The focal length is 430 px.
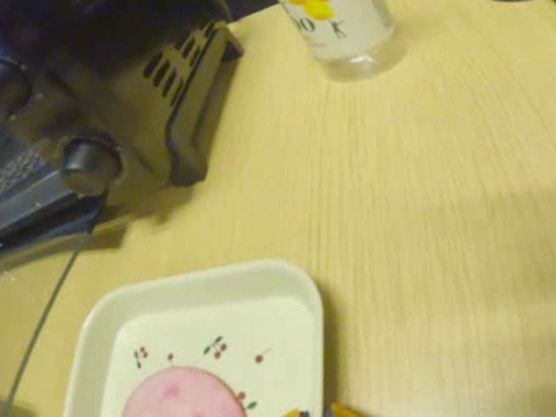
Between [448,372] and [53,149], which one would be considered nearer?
[448,372]

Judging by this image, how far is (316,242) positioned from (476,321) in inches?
3.49

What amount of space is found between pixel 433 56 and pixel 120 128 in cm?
20.6

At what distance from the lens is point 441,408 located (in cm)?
12.5

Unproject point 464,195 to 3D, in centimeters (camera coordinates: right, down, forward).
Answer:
(8.3, -0.8, 17.9)

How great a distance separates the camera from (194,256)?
24.2 cm

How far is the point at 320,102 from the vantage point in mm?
281

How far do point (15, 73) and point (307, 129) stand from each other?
0.18 m

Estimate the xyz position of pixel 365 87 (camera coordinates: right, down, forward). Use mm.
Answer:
(56, -92, 269)

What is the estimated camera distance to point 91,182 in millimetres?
244

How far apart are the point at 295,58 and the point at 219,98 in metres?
0.07

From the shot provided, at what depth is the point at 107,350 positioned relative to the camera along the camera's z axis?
0.21 meters

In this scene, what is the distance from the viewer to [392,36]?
0.26 m

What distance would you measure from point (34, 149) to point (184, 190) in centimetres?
10.8

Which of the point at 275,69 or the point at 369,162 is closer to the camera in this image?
the point at 369,162

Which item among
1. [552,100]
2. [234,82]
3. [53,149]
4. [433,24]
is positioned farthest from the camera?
[234,82]

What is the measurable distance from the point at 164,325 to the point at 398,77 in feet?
0.73

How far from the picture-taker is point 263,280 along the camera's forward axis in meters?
0.18

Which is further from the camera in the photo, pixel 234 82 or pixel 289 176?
pixel 234 82

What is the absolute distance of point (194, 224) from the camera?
0.26m

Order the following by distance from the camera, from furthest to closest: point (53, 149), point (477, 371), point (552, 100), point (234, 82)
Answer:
point (234, 82) > point (53, 149) > point (552, 100) > point (477, 371)

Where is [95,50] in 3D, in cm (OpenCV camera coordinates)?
(-10.9, -10.9, 22.3)

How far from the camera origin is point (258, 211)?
0.785ft
